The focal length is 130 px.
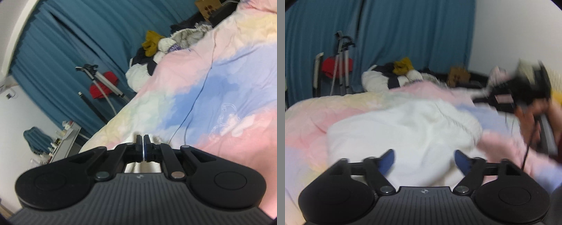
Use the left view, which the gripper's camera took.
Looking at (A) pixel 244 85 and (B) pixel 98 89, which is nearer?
(A) pixel 244 85

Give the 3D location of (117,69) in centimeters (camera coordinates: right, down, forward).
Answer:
(-30.1, -48.3, 154.5)

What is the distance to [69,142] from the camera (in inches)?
60.03

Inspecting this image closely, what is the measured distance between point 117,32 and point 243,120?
155.4 cm

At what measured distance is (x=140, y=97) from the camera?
0.608m

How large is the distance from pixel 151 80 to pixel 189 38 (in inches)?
26.10

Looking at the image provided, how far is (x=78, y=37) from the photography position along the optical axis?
134.7 cm

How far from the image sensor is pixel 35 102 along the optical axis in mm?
1726

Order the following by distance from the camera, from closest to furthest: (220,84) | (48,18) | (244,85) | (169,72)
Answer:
(244,85) < (220,84) < (169,72) < (48,18)

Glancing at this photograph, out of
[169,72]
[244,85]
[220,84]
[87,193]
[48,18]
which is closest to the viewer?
[87,193]

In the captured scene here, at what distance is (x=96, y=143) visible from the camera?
0.660 m

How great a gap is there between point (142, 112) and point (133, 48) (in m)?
1.196

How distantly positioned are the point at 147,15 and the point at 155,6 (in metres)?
0.157

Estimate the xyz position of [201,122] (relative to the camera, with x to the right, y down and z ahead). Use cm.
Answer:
(13.3, 3.3, 25.7)

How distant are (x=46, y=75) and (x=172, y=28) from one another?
183.2 cm

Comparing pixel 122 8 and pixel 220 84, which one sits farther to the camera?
pixel 122 8

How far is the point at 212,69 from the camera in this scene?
1.155ft

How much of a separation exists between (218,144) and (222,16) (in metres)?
0.980

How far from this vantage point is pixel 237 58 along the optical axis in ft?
0.906

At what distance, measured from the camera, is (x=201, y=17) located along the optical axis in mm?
1134

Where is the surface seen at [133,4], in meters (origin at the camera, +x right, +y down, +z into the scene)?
(-0.090, -1.233, 1.162)

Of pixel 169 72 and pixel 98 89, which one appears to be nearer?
pixel 169 72

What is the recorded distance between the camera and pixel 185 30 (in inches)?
36.50
